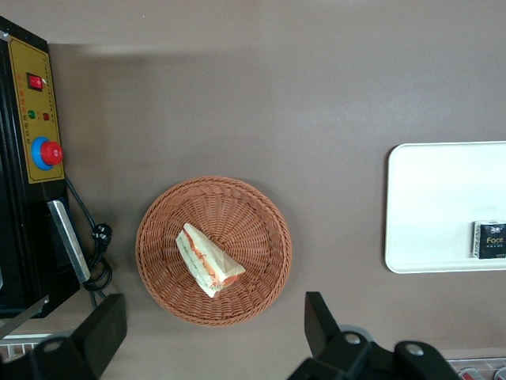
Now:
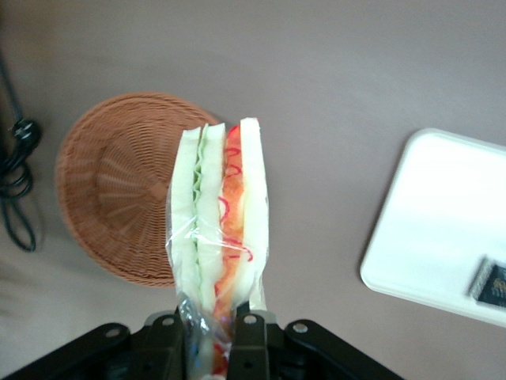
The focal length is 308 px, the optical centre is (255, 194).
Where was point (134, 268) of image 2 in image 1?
[213, 315]
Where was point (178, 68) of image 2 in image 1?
[206, 153]
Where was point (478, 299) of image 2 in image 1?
[479, 255]
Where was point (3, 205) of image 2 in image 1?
[93, 296]
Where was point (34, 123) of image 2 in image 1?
[106, 225]
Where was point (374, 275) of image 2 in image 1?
[396, 262]
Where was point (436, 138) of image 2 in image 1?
[406, 148]
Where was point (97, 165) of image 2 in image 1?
[161, 243]
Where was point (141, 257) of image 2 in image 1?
[215, 304]
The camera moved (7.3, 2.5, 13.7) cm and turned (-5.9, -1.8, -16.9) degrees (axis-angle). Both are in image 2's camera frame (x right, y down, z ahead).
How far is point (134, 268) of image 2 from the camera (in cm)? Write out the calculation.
Match in image 1: (213, 315)
Lens distortion: small
With the camera's turn undone = (213, 315) rotated by (5.9, 1.8, 16.9) degrees = (196, 264)
Parallax in x = 196 - 134 = 62 px
Pixels from centre = 196 - 255 = -59 px
Depth = (focal length * move right - pixels from centre * move ahead) / parallax = (308 * 7.3 - (-59) * 13.7) / 62 = (2248.4 - (-808.3)) / 62 = 3056.7 / 62 = 49.3 cm
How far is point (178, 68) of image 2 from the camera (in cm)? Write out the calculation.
Match in image 1: (206, 153)
Lens distortion: small
With the camera's turn undone = (206, 153) rotated by (5.9, 1.8, 16.9) degrees = (234, 109)
Parallax in x = 234 - 178 = 56 px
Pixels from centre = 234 - 255 = -21 px
Depth = (focal length * move right - pixels from centre * move ahead) / parallax = (308 * 7.3 - (-21) * 13.7) / 56 = (2248.4 - (-287.7)) / 56 = 2536.1 / 56 = 45.3 cm
